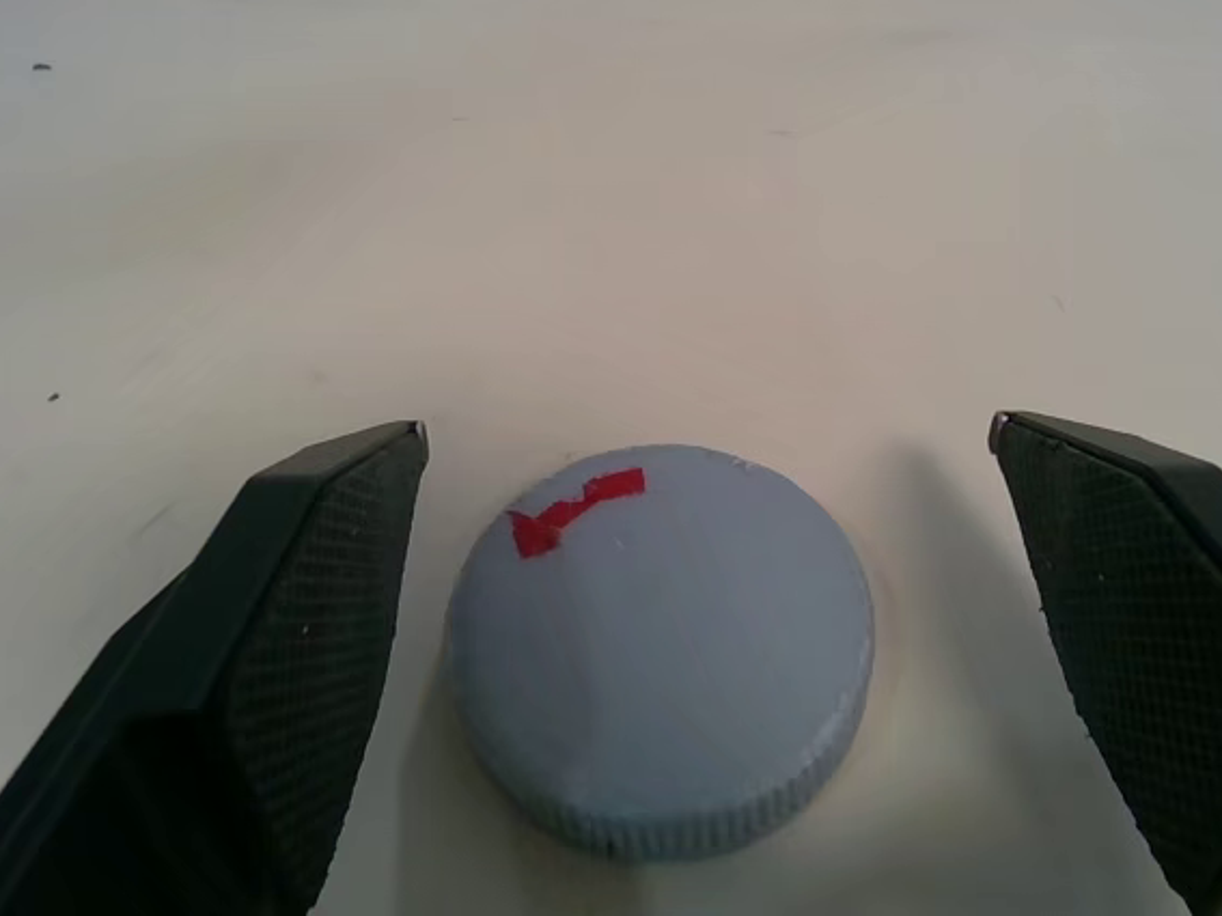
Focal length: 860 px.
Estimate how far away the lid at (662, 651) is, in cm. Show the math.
Actual size: about 4.3 cm
Edges: (447, 651), (873, 651)
Size in pixels = 873 - 447 = 426 px
Distance = focal length * actual size / size in pixels = 860 * 4.3 / 426 = 8.7 cm
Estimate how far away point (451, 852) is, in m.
0.082
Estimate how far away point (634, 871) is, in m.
0.079
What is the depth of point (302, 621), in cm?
6.7
